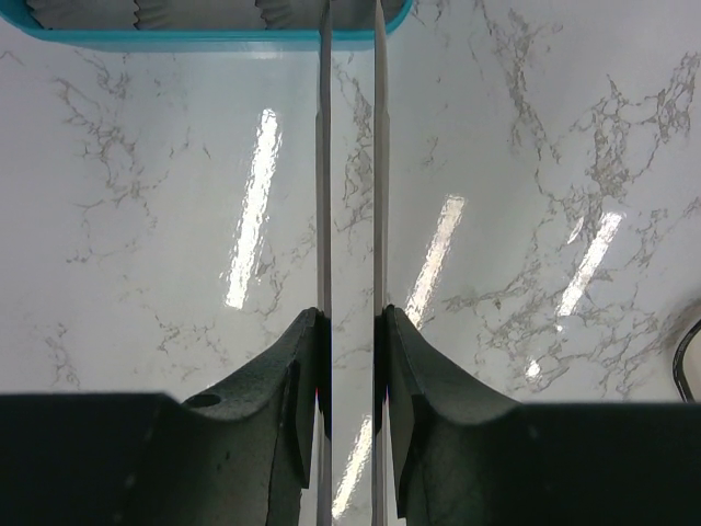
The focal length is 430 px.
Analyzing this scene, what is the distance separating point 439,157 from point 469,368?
16.2 centimetres

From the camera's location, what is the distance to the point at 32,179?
10.37 inches

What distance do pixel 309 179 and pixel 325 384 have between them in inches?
6.50

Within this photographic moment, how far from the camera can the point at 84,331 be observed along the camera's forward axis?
30.4 centimetres

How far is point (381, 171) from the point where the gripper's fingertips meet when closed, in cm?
14.0

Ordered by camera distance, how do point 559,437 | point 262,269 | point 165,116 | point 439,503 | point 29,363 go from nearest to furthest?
1. point 559,437
2. point 439,503
3. point 165,116
4. point 262,269
5. point 29,363

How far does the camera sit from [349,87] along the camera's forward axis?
25.1 cm

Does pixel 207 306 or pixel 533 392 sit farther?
pixel 533 392

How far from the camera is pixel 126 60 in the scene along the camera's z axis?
0.793ft

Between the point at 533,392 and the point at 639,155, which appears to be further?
the point at 533,392

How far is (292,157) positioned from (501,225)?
14.3 centimetres

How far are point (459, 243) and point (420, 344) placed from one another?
7.64 inches

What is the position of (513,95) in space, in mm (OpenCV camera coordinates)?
(94, -101, 257)

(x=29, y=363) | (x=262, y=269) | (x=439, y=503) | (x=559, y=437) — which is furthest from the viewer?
(x=29, y=363)

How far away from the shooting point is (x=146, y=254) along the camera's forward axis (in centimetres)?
28.5

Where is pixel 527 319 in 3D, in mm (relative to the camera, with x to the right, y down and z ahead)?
(125, 40, 314)

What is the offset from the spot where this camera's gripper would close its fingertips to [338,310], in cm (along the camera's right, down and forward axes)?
(-1.1, 1.4, 15.6)

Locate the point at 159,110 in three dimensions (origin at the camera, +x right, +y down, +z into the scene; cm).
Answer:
(-11.7, -9.1, 25.2)

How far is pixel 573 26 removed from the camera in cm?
24.4

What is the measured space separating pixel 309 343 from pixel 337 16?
0.20 meters

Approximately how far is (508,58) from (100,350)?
13.24 inches

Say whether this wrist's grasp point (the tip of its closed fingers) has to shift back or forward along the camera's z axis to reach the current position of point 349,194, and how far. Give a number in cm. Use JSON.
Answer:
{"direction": "forward", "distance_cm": 12.6}

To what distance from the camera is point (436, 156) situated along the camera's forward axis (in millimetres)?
268

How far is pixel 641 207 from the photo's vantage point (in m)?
0.29

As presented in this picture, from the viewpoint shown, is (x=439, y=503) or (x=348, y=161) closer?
(x=439, y=503)

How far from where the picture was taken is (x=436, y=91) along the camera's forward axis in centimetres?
25.4

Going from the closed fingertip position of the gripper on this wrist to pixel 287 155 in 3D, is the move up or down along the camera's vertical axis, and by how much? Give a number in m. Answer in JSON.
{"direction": "up", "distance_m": 0.086}
